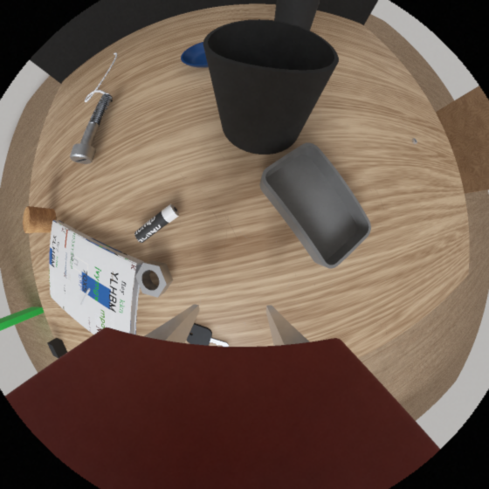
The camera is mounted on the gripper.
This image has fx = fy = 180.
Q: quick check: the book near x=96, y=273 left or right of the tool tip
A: left
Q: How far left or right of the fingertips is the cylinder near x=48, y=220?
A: 298 millimetres left
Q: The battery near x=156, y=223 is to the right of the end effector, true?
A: no
